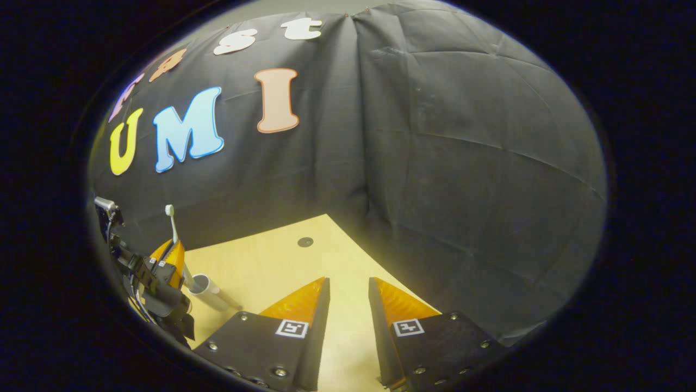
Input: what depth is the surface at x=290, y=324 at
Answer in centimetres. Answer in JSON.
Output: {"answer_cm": 6.5}
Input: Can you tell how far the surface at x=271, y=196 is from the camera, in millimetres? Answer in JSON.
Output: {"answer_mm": 655}
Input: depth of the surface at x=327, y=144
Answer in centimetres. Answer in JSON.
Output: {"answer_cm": 69.0}
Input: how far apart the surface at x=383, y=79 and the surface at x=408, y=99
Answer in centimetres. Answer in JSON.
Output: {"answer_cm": 17.3}
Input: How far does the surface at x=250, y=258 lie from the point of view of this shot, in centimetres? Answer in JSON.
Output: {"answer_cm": 49.2}
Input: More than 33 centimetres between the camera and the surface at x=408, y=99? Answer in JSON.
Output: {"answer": true}
